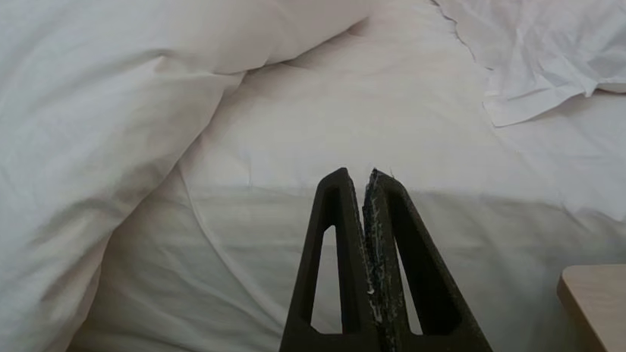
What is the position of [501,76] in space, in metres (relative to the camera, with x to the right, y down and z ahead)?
(0.216, -0.113, 0.562)

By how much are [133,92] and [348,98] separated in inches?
9.29

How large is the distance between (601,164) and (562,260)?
97 millimetres

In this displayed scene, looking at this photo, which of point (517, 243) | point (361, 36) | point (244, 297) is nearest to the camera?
point (517, 243)

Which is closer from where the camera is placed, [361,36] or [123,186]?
[123,186]

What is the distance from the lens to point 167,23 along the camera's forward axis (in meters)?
0.49

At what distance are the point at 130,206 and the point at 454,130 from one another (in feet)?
1.04

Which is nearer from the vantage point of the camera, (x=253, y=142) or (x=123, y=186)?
(x=123, y=186)

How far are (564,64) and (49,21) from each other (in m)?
0.51

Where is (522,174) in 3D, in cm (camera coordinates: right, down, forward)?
(19.2, -0.1, 44.7)

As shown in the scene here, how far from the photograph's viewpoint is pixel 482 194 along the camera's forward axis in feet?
1.43

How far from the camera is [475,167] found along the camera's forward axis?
45.2cm

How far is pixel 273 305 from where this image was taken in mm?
490

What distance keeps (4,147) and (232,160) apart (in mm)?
190

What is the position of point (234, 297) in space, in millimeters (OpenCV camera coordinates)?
(-79, 121, 489)

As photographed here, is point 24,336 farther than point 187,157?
No

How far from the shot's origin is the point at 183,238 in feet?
1.54

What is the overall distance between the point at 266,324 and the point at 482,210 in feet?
0.79

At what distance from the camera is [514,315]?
48.0 cm

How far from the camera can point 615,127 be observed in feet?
1.60

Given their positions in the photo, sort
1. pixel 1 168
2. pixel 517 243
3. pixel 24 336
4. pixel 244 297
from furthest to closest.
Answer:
pixel 244 297 → pixel 517 243 → pixel 1 168 → pixel 24 336

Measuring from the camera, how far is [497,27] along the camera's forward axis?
0.65 m

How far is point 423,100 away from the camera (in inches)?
21.84
